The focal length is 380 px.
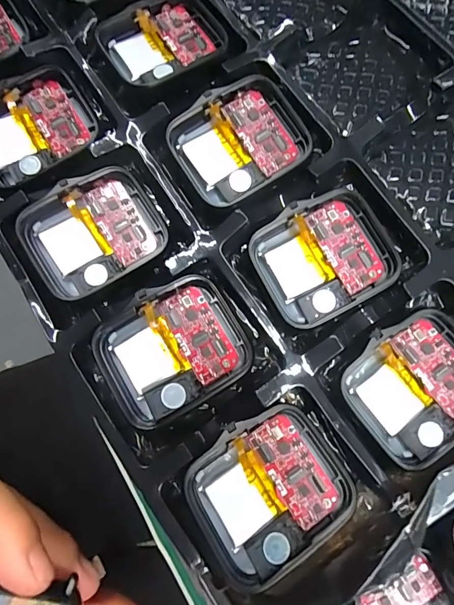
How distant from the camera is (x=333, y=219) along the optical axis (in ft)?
0.414

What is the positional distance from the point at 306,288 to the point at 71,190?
0.085 metres

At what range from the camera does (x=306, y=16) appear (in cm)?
14.7

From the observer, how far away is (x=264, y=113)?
0.425 ft

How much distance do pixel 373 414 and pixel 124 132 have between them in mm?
125

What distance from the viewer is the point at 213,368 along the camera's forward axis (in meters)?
0.121

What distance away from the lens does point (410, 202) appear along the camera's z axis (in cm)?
13.0

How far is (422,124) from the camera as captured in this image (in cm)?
13.8

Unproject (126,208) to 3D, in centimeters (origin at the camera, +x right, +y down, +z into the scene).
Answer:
(-3.4, -3.2, 13.3)

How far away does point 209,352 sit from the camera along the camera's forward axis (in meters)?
0.121

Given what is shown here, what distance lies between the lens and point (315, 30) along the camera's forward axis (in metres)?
0.145

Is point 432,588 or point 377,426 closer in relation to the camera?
point 377,426

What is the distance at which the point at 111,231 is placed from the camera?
13.2 centimetres

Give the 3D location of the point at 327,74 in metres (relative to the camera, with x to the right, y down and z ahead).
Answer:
(0.038, -0.085, 0.140)

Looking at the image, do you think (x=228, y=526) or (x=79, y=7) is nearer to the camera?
(x=228, y=526)

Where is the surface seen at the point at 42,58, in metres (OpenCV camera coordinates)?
(-0.067, -0.089, 0.140)

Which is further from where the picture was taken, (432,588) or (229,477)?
(432,588)

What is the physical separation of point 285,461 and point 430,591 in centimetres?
8.7

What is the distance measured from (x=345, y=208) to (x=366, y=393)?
2.38 inches

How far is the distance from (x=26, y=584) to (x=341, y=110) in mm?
184

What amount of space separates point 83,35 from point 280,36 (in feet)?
0.241
